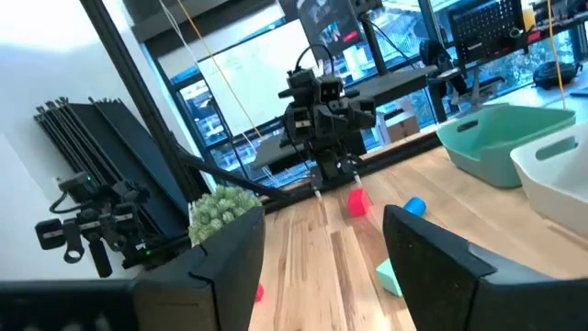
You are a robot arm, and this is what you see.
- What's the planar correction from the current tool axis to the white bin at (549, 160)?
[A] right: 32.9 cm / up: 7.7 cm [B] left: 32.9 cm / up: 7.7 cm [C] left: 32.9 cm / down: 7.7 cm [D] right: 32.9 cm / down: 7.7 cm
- [D] right: 32.9 cm / down: 7.7 cm
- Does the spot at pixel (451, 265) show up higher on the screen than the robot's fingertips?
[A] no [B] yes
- [A] no
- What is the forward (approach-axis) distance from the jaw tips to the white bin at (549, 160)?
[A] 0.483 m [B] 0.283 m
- [B] 0.283 m
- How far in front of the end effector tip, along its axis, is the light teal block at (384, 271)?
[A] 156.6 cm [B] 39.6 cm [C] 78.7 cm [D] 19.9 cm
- [D] 19.9 cm
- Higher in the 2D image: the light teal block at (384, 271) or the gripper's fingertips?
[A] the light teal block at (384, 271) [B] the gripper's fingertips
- [B] the gripper's fingertips
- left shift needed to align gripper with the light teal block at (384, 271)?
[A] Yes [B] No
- [B] No
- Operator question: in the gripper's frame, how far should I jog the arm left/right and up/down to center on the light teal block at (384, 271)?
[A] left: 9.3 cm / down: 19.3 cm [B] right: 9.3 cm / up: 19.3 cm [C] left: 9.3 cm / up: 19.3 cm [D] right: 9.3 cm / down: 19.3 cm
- [D] right: 9.3 cm / down: 19.3 cm
